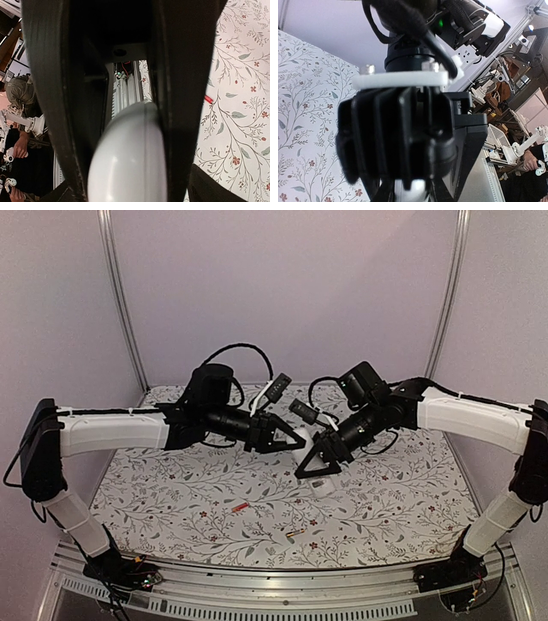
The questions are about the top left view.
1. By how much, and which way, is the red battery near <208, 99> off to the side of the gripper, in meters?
0.157 m right, roughly.
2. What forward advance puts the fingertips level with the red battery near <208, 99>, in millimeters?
Approximately 195 mm.
